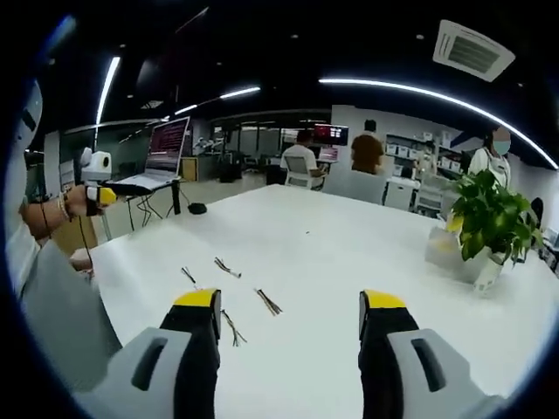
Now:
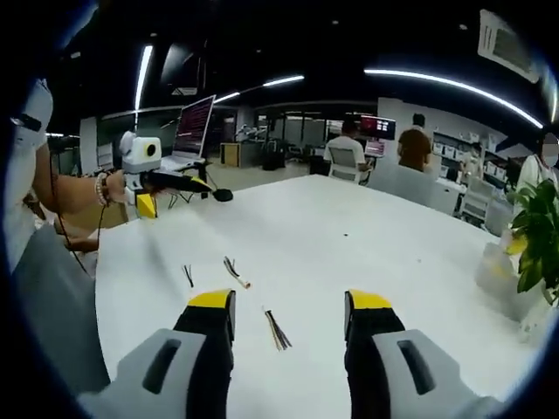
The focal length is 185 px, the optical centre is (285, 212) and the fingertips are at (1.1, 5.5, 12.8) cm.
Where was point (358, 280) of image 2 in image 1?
[326, 268]
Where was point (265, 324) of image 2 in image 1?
[258, 300]
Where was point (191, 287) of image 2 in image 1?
[194, 283]
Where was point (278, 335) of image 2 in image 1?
[271, 305]
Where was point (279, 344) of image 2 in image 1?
[273, 311]
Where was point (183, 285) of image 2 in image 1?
[185, 282]
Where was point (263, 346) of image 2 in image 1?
[258, 316]
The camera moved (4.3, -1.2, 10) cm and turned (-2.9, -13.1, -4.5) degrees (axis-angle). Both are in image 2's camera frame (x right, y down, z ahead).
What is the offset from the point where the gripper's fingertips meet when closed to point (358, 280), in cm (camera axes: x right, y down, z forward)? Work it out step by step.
Same point in image 1: (326, 268)
Lens distortion: too large to triangulate
Estimated depth ≈ 31.7 cm
Right of the camera ≈ 13.9 cm
Down from the camera ≈ 13.1 cm
Offset = (right, down, depth) − fingertips = (13.9, 13.1, 31.7) − (1.1, 5.5, 12.8) = (12.8, 7.6, 18.9) cm
Would closing now pinch that exact spot? no
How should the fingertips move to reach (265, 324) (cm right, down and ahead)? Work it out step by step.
Same point in image 1: (258, 300)
Lens distortion: too large to triangulate
Estimated depth ≈ 22.8 cm
Right of the camera ≈ -2.9 cm
Down from the camera ≈ 16.1 cm
Offset = (right, down, depth) − fingertips = (-2.9, 16.1, 22.8) − (1.1, 5.5, 12.8) = (-4.0, 10.6, 10.0) cm
Would closing now pinch that exact spot? no
